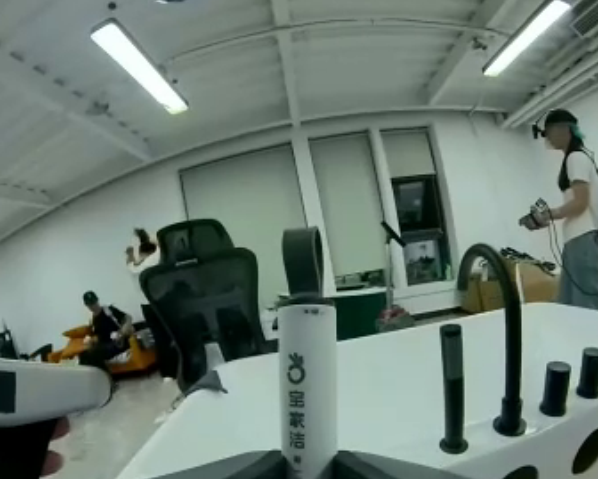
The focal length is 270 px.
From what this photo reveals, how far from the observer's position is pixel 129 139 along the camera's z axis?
2.793 metres

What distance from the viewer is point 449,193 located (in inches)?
124.94

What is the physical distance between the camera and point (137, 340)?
265.0 cm

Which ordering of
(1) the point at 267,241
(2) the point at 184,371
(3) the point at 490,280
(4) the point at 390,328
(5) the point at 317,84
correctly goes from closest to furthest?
1. (2) the point at 184,371
2. (4) the point at 390,328
3. (3) the point at 490,280
4. (5) the point at 317,84
5. (1) the point at 267,241

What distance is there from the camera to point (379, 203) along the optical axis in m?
3.374

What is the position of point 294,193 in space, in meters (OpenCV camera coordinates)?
(-0.057, -0.585, 3.469)

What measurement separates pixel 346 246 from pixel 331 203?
56.4 centimetres

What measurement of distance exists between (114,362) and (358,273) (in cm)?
311.7

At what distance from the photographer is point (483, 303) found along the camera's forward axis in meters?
2.413

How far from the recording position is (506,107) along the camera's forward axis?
3.111 meters

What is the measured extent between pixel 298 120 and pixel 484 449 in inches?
134.37

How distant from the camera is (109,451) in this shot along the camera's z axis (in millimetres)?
1232

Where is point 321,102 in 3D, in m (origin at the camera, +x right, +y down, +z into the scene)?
(0.249, -1.647, 3.206)

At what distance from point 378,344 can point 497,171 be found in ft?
11.584

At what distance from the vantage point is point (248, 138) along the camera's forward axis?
3.454 m

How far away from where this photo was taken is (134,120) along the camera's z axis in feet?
8.804

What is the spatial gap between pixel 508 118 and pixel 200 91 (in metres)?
3.701

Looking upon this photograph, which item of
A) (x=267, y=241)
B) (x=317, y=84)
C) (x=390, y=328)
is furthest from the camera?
(x=267, y=241)

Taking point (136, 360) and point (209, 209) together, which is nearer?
point (136, 360)

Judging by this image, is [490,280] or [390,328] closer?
[390,328]

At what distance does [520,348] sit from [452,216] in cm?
329.3

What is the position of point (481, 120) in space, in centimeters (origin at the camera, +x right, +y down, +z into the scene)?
(242.0, -176.5, 328.3)

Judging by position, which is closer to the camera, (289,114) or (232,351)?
(232,351)
